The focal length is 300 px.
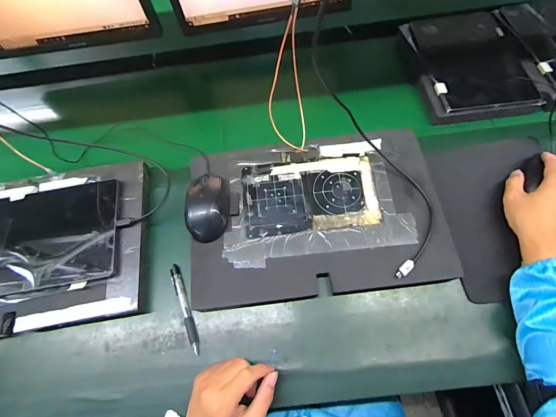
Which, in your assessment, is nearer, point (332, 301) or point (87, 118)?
point (332, 301)

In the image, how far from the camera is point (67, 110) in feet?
2.379

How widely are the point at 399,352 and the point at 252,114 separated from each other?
47.5 centimetres

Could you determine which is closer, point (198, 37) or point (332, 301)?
point (332, 301)

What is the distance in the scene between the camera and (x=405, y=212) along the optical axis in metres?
0.457

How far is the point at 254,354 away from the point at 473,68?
0.671m

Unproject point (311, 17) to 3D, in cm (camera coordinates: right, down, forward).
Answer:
(7.3, -41.3, 65.0)

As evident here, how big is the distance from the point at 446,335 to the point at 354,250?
0.552 ft

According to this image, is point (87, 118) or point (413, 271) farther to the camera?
point (87, 118)

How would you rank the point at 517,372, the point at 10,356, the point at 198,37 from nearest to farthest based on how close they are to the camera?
the point at 517,372, the point at 10,356, the point at 198,37

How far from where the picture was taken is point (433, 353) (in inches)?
15.90

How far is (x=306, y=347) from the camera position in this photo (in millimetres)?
417

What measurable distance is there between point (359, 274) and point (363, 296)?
40 mm

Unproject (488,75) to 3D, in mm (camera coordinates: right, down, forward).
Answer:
(411, -260, 587)

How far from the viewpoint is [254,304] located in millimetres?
442

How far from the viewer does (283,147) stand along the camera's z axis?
52.7 centimetres

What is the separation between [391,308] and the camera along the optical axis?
43.3 cm

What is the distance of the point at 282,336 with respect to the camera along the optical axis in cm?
42.6

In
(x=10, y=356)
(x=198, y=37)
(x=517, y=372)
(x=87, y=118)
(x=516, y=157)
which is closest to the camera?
(x=517, y=372)

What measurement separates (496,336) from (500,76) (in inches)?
18.93

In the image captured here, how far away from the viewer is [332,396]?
1.291 feet

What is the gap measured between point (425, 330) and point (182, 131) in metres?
0.576

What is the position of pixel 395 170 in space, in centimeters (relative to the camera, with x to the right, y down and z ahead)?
(19.1, -6.1, 48.7)
